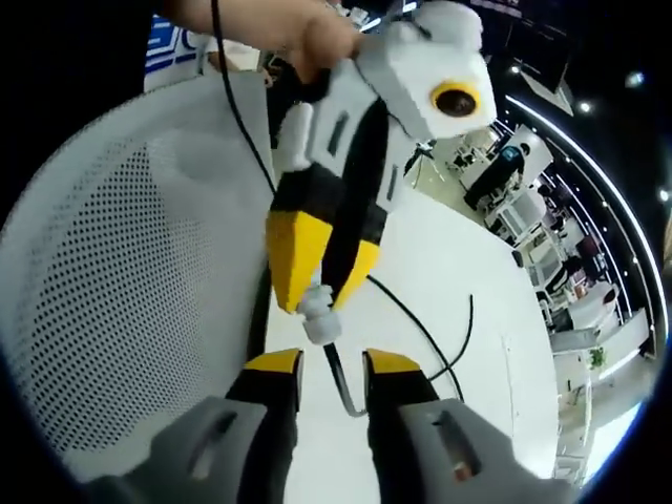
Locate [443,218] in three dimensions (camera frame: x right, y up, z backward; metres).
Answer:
(0.331, 0.114, -0.624)

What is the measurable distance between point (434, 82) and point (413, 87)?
0.038ft

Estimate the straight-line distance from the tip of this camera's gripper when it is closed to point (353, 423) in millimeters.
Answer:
170

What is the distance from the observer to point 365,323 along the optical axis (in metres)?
0.31

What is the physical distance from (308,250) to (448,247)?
544 mm

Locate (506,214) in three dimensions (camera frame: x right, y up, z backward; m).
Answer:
(2.083, 0.505, -2.102)

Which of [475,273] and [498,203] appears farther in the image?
[498,203]

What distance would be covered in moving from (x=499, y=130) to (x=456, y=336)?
5.77 m

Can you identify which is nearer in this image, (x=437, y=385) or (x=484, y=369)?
(x=437, y=385)

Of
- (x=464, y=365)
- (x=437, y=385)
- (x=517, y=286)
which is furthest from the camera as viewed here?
(x=517, y=286)

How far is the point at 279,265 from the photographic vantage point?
95mm

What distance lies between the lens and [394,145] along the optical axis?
12.3 centimetres

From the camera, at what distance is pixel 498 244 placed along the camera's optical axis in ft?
2.56

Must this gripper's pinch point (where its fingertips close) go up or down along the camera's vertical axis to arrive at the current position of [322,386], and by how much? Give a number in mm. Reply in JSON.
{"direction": "down", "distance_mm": 94}

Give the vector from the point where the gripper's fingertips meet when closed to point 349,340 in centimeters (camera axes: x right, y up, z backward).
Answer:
(1.3, -5.2, -15.7)

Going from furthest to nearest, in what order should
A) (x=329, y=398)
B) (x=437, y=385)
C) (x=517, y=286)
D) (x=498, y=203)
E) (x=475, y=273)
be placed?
(x=498, y=203) > (x=517, y=286) > (x=475, y=273) > (x=437, y=385) > (x=329, y=398)

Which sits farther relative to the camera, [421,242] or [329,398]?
[421,242]

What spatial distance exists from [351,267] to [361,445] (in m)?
0.24

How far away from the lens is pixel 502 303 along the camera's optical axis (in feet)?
1.72

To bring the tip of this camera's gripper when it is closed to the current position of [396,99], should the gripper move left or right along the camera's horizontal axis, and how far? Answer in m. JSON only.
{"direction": "right", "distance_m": 0.028}

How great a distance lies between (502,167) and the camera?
245.4 centimetres

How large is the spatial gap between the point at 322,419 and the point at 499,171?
370.8 centimetres

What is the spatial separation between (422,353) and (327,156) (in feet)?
1.10

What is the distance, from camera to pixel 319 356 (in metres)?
0.25

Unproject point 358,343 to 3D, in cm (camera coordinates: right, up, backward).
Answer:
(3.0, -12.0, -28.4)

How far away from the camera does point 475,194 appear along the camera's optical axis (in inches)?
119.23

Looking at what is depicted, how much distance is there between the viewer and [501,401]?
31.4 cm
